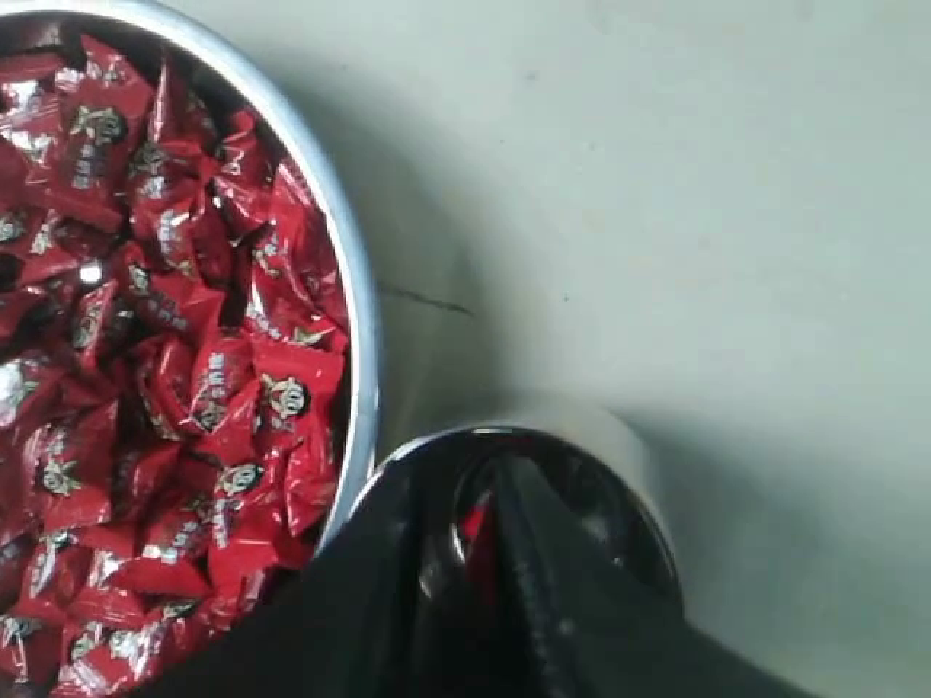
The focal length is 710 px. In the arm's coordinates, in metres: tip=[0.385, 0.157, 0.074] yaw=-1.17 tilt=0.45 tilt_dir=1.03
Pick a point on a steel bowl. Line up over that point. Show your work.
Steel bowl: at (140, 29)
Going straight down, the gripper lands at: (481, 487)
Error right in the image ≈ -0.114 m
Error up in the image ≈ 0.113 m
Image right, in the arm's axes = (cos(yaw), sin(yaw)) = (cos(-1.17), sin(-1.17)) = (0.390, -0.921)
Image up, in the arm's axes = (-sin(yaw), cos(yaw)) = (0.921, 0.390)
Move = error right × image right + error up × image up = -0.114 × (0.390, -0.921) + 0.113 × (0.921, 0.390) = (0.060, 0.149) m
Goal = tip + move = (0.385, 0.157) + (0.060, 0.149) = (0.445, 0.306) m
Distance to move = √(0.060² + 0.149²) = 0.161 m
Lined up before the move (within 0.02 m)? 0.161 ≥ 0.02, so no
